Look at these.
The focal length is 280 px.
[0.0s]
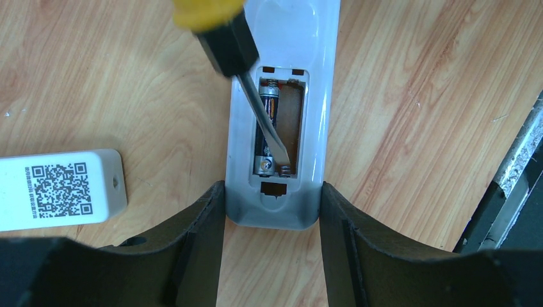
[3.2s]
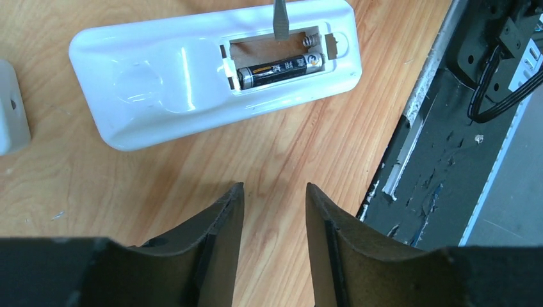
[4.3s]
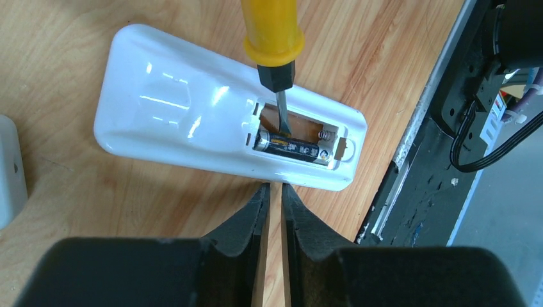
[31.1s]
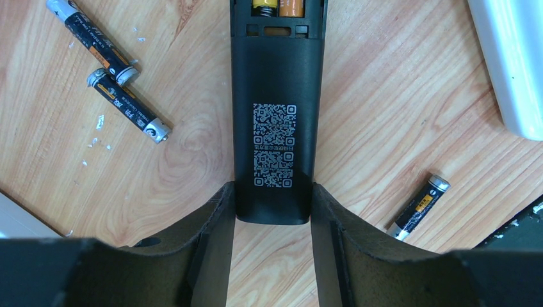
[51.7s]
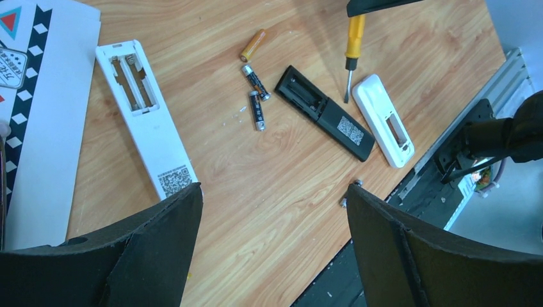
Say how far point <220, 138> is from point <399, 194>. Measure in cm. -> 27.5 centimeters
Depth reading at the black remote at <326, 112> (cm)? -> 33.0 centimeters
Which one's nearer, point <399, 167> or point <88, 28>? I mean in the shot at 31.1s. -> Point <88, 28>
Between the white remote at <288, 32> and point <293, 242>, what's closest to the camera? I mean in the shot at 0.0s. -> The white remote at <288, 32>
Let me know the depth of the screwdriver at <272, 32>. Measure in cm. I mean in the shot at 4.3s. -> 7.3 centimeters
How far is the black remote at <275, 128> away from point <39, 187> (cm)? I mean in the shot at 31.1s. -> 14.2 centimeters
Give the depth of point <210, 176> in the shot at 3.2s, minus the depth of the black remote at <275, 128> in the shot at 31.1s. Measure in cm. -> 2.1 centimeters
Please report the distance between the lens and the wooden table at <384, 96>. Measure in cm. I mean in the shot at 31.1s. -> 13.1 centimeters
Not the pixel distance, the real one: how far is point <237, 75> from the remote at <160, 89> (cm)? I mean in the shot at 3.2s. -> 3.4 centimeters
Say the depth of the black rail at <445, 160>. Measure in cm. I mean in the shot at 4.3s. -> 23.7 centimeters
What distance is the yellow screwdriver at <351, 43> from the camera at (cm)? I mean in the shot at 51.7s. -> 31.5 centimeters
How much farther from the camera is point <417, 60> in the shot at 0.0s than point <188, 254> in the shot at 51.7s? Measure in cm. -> 2.4 centimeters
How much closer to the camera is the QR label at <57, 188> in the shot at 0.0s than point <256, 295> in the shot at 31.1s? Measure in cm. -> 5.2 centimeters
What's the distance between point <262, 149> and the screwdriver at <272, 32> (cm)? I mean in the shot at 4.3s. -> 6.4 centimeters
